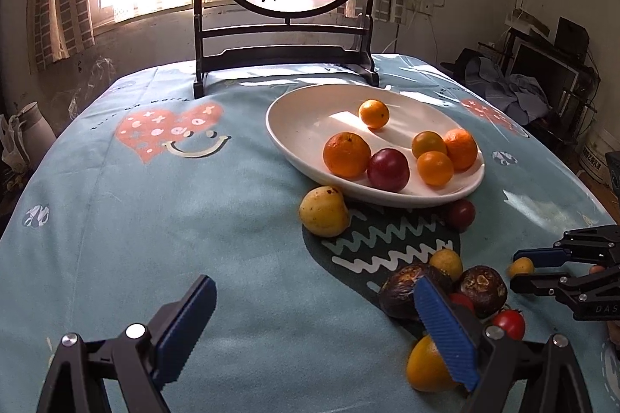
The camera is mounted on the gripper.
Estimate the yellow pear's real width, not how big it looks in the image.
approximately 3.5 centimeters
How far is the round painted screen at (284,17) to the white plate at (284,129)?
approximately 30.0 centimeters
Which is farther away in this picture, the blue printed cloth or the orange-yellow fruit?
the blue printed cloth
